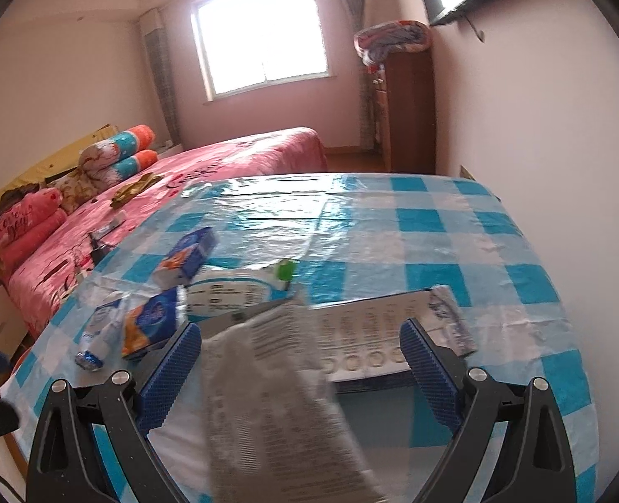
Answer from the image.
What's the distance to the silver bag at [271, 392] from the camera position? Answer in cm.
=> 10.9 cm
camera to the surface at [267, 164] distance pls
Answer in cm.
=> 97.8 cm
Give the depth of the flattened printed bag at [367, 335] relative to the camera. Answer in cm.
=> 15.0 cm
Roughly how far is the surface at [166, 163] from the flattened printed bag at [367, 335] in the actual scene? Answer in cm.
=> 200.2 cm
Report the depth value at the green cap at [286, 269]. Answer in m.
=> 0.217 m
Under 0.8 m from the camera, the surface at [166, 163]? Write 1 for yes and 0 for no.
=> 0
